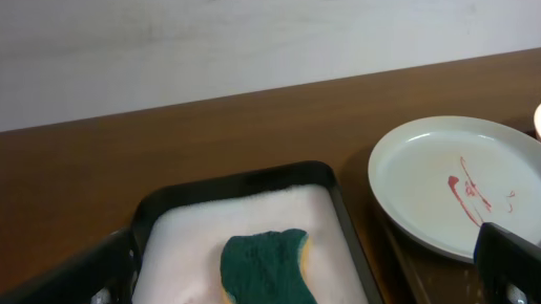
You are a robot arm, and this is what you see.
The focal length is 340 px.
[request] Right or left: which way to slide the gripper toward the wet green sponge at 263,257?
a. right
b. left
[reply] b
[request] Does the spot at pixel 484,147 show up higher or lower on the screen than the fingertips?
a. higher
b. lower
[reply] a
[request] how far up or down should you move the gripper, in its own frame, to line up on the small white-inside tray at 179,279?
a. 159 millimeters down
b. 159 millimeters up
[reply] a
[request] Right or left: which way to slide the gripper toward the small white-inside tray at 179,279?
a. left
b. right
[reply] a
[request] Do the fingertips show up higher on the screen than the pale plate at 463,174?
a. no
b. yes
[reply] a
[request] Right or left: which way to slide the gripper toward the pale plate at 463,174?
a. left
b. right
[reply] b
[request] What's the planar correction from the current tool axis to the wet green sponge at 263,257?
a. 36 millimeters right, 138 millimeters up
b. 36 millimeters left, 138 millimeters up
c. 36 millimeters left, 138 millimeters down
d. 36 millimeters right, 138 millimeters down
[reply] c
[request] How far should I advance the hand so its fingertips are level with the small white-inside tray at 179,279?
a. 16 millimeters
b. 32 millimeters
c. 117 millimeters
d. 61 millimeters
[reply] c
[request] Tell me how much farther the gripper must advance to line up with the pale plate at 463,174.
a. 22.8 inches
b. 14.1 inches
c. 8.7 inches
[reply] c
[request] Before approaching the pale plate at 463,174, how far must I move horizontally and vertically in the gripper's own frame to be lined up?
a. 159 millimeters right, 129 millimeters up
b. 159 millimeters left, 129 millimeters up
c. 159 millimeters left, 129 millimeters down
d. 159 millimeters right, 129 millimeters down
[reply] d
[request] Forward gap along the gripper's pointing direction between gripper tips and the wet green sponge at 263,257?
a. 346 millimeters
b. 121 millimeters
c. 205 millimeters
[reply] b
